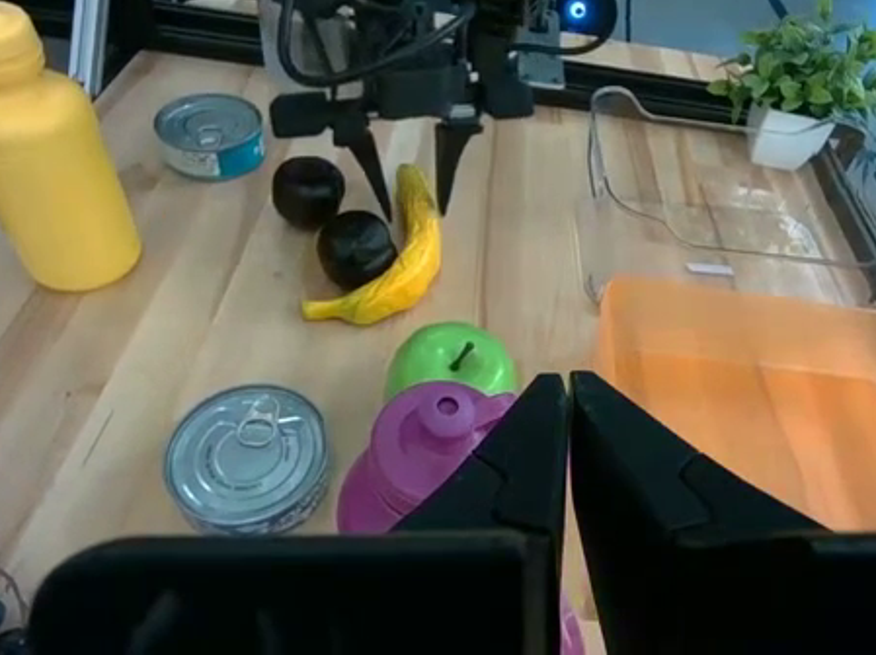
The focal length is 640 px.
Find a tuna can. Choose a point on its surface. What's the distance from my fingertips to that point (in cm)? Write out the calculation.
Where the fingertips would meet: at (579, 406), depth ≈ 10.9 cm
Tuna can: at (244, 453), depth ≈ 35.0 cm
Ahead = object depth − fingertip depth = 35.0 − 10.9 = 24.1 cm
Right of the fingertips ≈ -16.2 cm
Down from the fingertips ≈ 6.7 cm
Straight-line distance = √(ahead² + right² + down²) = √(24.1² + (-16.2)² + 6.7²) = 29.8 cm
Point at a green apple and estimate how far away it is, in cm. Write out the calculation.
Pixel: (453, 351)
Opposite edges: (391, 363), (508, 356)
Size in the image = √((508 − 391)² + (363 − 356)²) = 117 px
Real size ≈ 6.8 cm
Distance from the camera = focal length × real size ÷ size in the image = 640 × 6.8 ÷ 117 = 37.2 cm
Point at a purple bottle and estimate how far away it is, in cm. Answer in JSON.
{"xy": [439, 414], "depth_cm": 19.3}
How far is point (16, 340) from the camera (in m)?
0.407
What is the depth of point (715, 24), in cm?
309.6
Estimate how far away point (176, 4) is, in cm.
67.1
